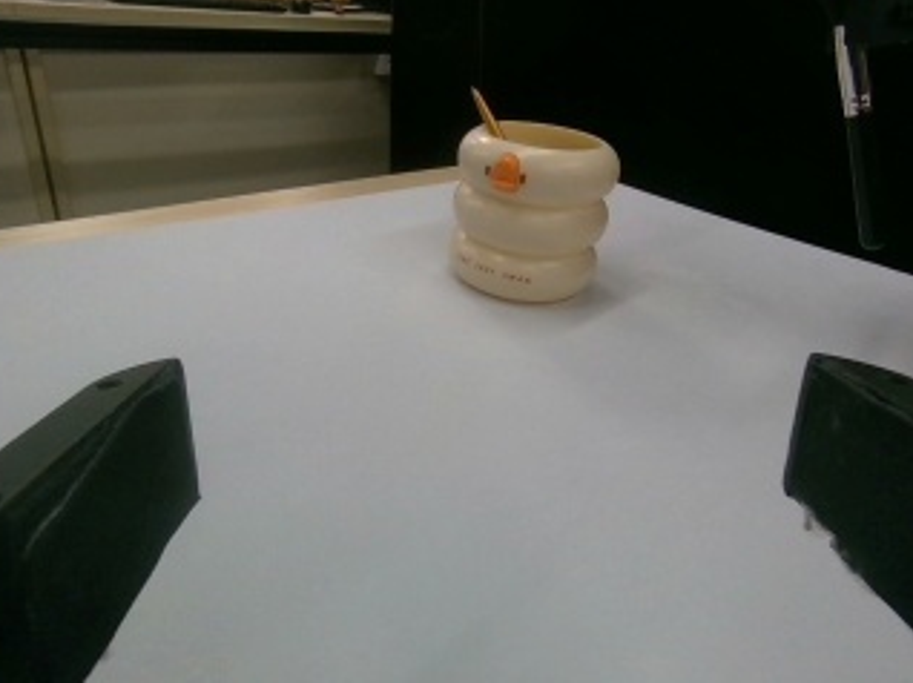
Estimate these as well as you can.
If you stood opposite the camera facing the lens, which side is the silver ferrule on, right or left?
Left.
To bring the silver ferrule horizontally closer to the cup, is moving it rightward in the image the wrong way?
Yes.
